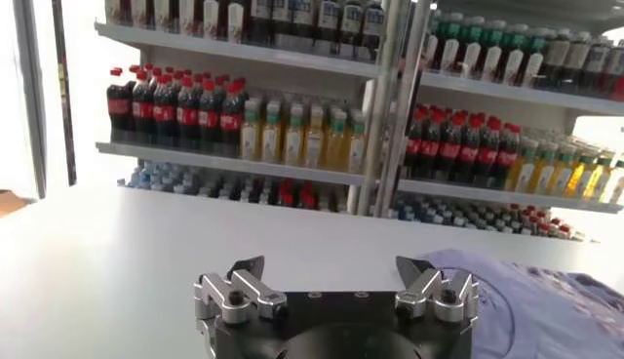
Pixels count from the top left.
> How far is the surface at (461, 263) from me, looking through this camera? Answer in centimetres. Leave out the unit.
41.9
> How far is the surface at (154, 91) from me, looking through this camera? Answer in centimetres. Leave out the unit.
102.4
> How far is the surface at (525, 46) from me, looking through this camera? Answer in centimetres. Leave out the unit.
105.9
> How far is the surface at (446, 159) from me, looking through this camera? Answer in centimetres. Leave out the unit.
112.6
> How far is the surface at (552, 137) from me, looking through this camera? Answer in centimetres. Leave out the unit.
127.4
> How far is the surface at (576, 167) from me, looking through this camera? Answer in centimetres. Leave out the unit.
115.2
